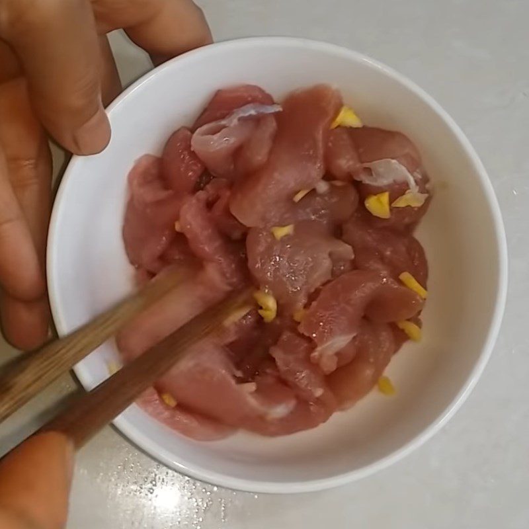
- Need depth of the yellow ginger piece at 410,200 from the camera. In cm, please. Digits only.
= 33.8
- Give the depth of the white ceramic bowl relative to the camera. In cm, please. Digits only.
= 34.6
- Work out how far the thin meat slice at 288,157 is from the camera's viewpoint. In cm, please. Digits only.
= 33.2
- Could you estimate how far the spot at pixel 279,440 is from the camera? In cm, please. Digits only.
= 33.5
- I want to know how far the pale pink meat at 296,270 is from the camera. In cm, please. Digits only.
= 33.5
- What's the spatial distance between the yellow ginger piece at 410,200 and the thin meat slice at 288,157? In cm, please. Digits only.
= 3.7
